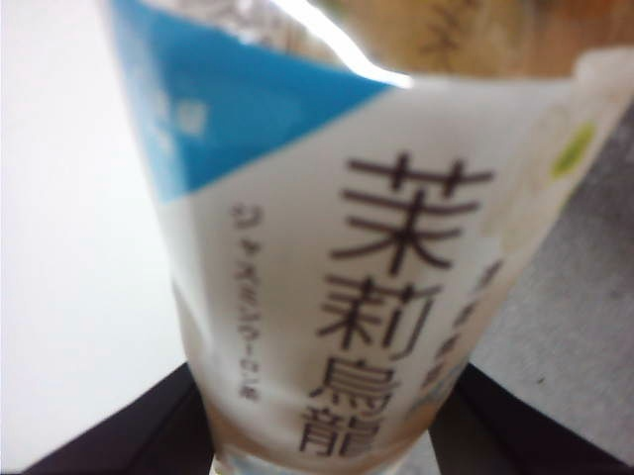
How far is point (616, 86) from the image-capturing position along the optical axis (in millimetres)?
134

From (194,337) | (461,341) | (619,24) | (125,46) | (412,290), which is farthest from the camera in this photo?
(461,341)

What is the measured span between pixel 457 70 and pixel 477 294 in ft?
0.23

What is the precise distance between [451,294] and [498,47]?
2.51 inches

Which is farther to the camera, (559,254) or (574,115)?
(559,254)

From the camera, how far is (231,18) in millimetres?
127

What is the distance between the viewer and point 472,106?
71mm

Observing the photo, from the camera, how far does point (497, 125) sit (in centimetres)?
8.2

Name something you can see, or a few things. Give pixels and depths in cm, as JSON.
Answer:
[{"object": "label", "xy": [376, 298], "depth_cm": 4.6}]

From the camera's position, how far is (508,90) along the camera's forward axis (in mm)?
88

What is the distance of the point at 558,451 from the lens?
70 millimetres

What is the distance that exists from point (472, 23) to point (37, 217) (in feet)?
1.64

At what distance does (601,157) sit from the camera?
0.767 feet

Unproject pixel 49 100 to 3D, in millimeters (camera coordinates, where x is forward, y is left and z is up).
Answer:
(439, 268, 134)

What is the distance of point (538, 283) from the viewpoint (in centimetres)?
26.9

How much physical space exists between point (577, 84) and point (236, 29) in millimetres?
92

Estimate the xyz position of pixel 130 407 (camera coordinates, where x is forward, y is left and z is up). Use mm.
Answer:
(84, 36, -31)

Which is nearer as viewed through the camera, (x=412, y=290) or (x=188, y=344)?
(x=412, y=290)
